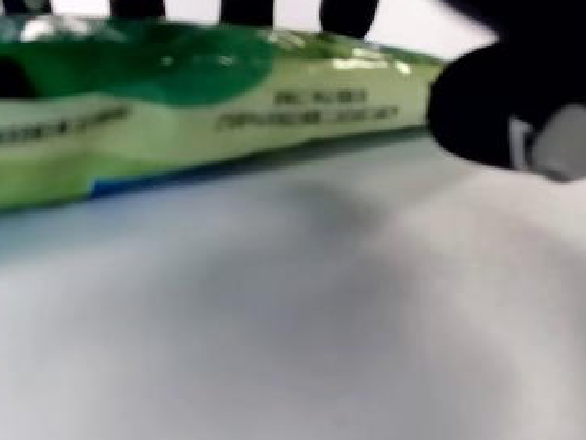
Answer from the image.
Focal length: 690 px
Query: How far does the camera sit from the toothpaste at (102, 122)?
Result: 11.1 cm
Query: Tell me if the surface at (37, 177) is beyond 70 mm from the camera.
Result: Yes
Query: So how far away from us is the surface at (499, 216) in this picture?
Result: 13.7 cm
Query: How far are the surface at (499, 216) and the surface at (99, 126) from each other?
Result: 8.0 cm
